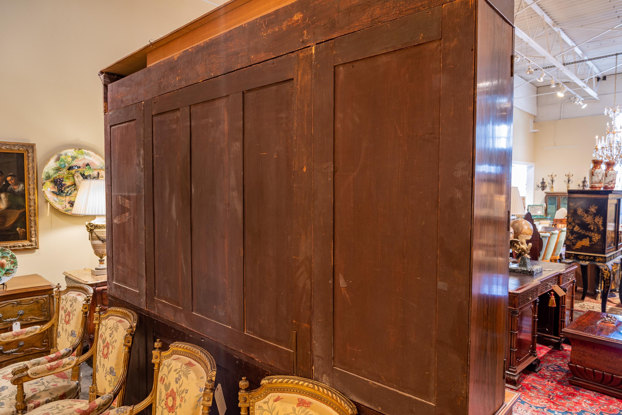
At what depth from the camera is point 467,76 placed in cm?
104

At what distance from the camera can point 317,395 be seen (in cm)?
129

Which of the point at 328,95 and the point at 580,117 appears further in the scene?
the point at 580,117

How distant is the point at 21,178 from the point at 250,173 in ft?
11.4

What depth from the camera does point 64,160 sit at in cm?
401

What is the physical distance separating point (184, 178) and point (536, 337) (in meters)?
3.68

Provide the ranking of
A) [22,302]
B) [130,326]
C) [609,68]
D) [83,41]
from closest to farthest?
[130,326], [22,302], [83,41], [609,68]

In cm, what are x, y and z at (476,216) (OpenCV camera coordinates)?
(50, 3, 106)

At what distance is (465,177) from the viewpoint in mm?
1051

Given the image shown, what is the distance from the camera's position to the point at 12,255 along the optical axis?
10.9 feet

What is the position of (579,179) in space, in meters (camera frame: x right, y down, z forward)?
(10.09, -1.06, 13.19)

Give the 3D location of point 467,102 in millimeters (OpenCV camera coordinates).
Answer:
(465, -312, 1041)

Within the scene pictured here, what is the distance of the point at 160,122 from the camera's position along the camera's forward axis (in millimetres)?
2316

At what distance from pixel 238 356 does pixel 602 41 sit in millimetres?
11859

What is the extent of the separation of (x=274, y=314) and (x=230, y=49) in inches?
53.2

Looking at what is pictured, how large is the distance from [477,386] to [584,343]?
9.66 feet

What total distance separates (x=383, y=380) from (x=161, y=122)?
2.01m

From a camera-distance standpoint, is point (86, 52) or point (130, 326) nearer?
point (130, 326)

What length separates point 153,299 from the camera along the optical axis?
245 centimetres

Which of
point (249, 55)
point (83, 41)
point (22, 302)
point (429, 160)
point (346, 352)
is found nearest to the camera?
point (429, 160)

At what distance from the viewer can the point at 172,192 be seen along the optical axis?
7.41 feet

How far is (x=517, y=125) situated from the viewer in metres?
13.0
